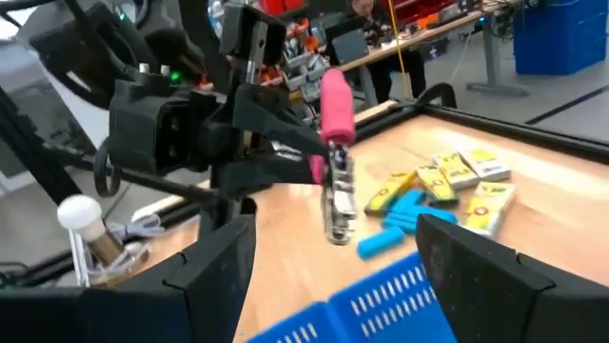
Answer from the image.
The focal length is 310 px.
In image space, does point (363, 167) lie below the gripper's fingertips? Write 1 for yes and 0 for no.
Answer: 0
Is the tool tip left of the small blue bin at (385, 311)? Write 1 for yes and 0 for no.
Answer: 1
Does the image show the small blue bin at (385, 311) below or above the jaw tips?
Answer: Below
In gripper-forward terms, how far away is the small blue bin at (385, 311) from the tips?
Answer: Roughly 11.4 centimetres
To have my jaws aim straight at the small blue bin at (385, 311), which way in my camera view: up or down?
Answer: Down
